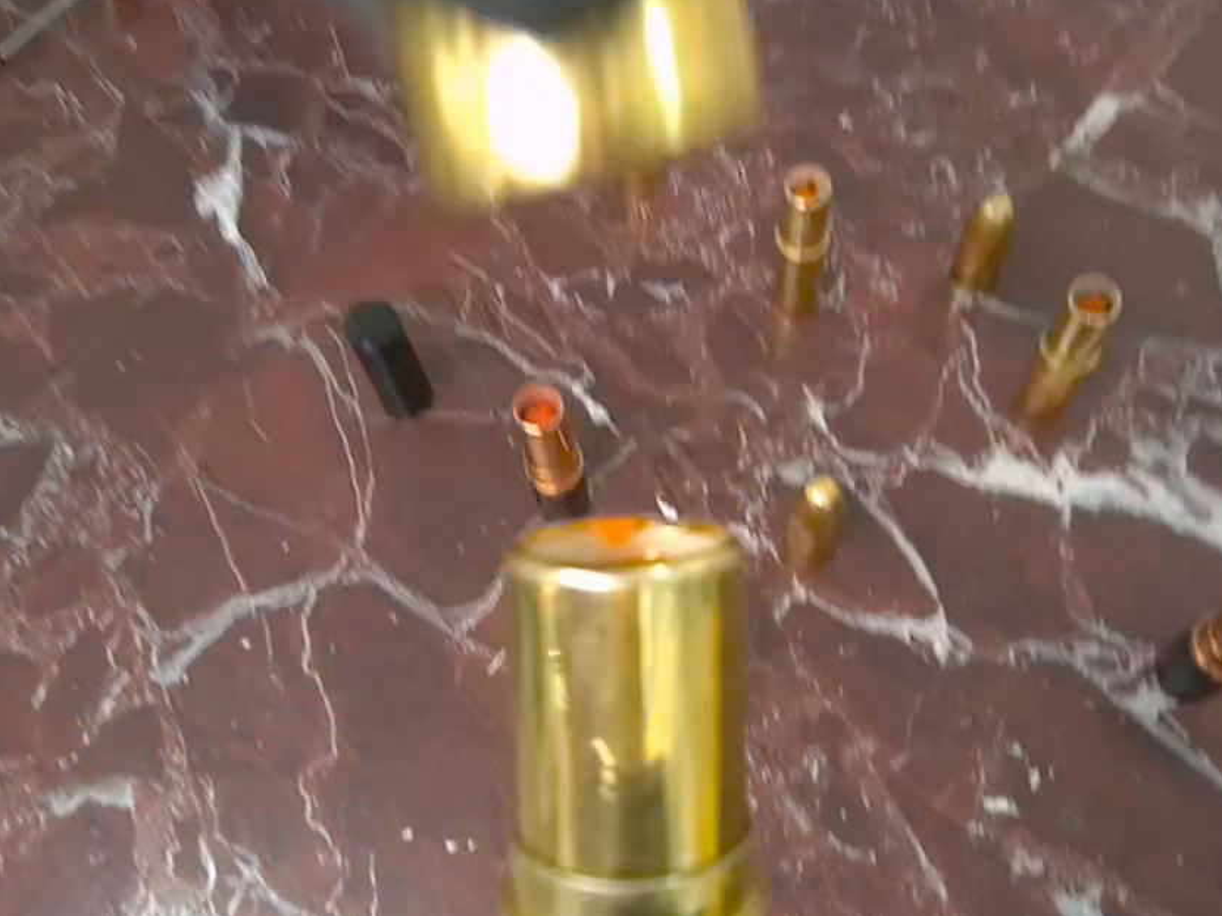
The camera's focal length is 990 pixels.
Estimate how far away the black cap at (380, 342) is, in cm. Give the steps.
Physical size ~ 4.4 cm
Opposite edges: (361, 303), (416, 414)
Size in pixels = sqrt((416 - 361)**2 + (414 - 303)**2) = 124 px
Distance from the camera = focal length * physical size / size in pixels = 990 * 4.4 / 124 = 35.1 cm
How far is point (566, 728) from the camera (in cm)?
6.8
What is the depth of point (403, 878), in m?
0.323
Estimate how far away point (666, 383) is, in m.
0.386
